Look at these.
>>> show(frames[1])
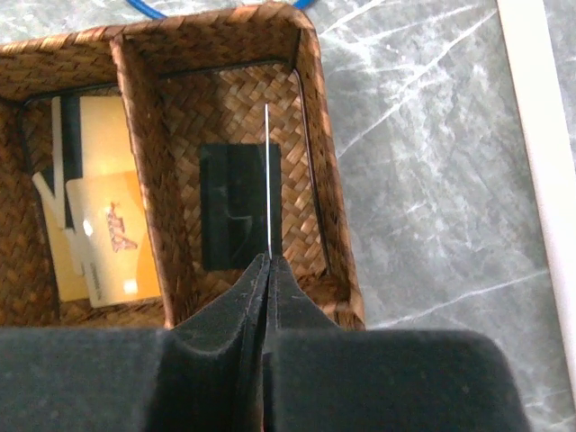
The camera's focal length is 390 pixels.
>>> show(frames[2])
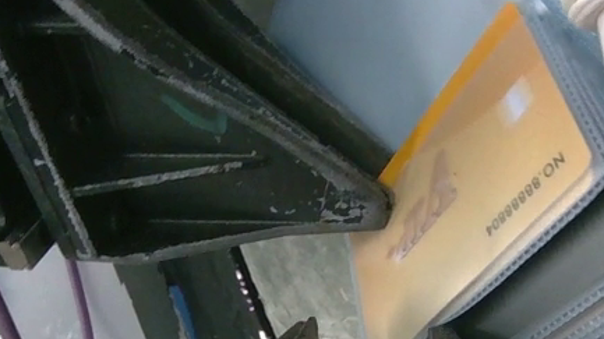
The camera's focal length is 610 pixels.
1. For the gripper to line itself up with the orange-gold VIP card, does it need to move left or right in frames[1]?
left
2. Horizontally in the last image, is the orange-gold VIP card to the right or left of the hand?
right
